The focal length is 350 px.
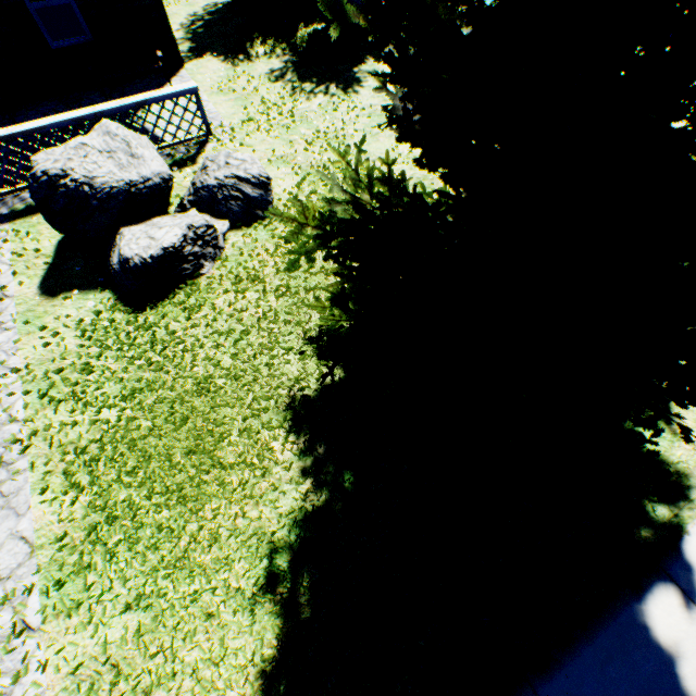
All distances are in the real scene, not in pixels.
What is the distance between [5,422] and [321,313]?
14.6ft

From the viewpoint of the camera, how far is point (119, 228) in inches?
227

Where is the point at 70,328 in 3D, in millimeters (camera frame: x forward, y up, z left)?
(5418, 296, 4326)

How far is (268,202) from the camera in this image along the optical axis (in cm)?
673

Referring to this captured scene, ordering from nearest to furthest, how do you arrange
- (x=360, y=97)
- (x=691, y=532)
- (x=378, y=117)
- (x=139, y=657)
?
(x=139, y=657)
(x=691, y=532)
(x=378, y=117)
(x=360, y=97)

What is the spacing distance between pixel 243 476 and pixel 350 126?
833cm

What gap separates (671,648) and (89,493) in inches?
243

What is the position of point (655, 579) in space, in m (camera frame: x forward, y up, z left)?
(3.47, -2.31, -3.07)

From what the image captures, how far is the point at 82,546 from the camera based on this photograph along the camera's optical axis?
151 inches

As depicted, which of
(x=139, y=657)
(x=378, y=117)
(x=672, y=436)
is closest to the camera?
(x=139, y=657)

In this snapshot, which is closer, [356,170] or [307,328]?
[356,170]

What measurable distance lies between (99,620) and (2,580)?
121 centimetres

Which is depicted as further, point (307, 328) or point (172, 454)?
point (307, 328)

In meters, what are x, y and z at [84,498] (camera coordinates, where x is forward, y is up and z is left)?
(4.09, -1.77, 3.10)

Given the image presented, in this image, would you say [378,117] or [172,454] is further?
[378,117]

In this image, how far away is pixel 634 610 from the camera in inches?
132

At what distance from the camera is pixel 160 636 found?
3348 mm

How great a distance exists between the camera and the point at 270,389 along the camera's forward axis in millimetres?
4773

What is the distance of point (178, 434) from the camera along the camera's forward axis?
4.45m

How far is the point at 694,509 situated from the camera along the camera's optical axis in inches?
149

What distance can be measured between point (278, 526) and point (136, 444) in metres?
2.09

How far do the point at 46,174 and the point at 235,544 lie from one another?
6.09 m

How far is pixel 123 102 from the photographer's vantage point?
7094 millimetres
